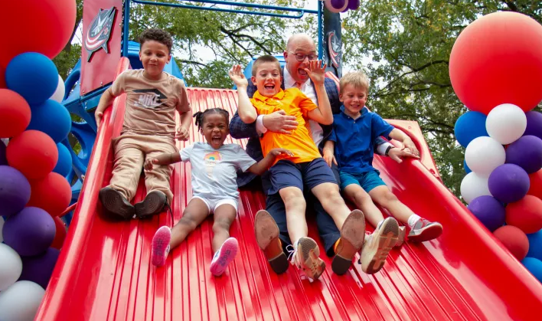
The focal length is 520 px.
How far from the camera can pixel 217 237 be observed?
9.52 feet

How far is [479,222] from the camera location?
303 centimetres

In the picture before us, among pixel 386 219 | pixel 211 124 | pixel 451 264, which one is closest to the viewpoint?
pixel 386 219

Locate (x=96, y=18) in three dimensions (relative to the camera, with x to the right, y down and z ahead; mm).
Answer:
(-1970, -1610, 5841)

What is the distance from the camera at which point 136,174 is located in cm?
336

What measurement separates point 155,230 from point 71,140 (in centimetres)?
1083

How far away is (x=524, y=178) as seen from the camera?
3.15 meters

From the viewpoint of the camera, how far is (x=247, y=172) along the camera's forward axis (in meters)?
3.59

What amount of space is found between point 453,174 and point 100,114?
317 inches

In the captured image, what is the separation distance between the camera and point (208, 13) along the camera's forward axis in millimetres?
13296

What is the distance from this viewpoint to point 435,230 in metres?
2.96

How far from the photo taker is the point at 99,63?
545 cm

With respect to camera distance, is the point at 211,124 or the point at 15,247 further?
the point at 211,124

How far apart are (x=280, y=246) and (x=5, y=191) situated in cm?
139

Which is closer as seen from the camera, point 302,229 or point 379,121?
point 302,229

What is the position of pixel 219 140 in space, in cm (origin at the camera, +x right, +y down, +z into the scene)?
(-36, -14, 362)

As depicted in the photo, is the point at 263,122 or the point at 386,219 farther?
the point at 263,122

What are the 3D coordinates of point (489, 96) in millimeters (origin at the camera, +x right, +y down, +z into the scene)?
(1447, -421, 3431)

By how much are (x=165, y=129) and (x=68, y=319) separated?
181 cm

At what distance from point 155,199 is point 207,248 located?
1.52ft

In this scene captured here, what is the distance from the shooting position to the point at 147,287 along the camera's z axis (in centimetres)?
255

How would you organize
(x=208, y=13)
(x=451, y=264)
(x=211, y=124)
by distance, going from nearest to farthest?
(x=451, y=264) < (x=211, y=124) < (x=208, y=13)

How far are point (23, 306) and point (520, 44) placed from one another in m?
3.28
